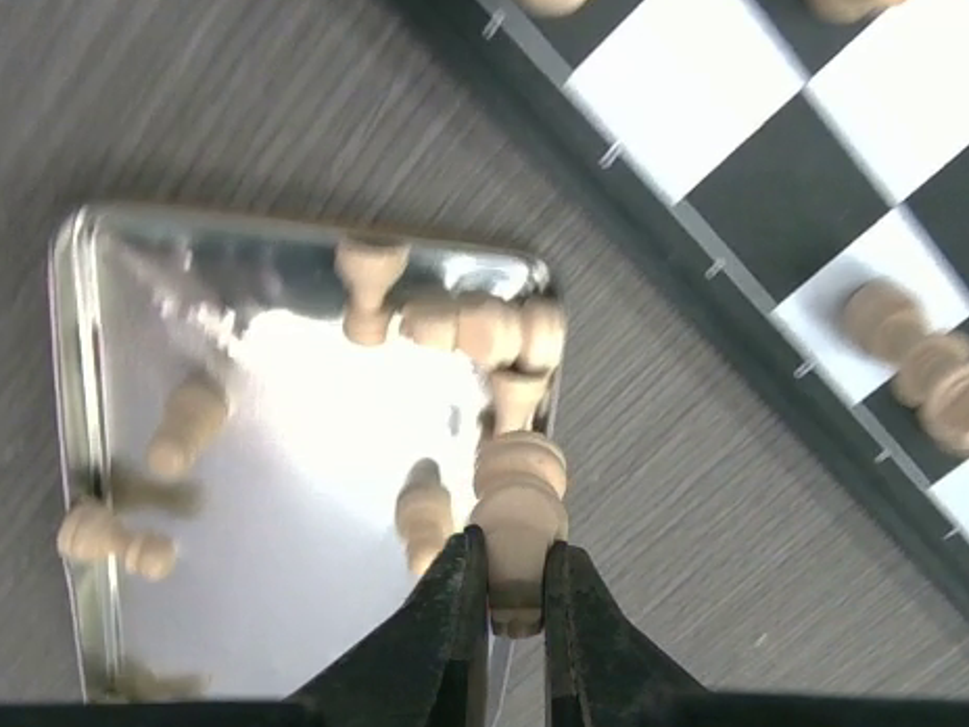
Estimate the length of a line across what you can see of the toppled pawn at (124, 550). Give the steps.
Physical span: about 3.0 cm
Opposite edges: (63, 520), (170, 574)
Apparent span = sqrt((170 - 63)^2 + (574 - 520)^2) = 120 px
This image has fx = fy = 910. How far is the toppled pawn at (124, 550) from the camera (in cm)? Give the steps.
Depth = focal length * physical span / apparent span = 910 * 3.0 / 120 = 22.8 cm
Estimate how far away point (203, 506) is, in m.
0.249
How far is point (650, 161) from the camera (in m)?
0.193
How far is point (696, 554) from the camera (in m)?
0.270
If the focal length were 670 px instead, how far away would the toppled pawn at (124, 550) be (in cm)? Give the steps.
Depth = focal length * physical span / apparent span = 670 * 3.0 / 120 = 16.8 cm
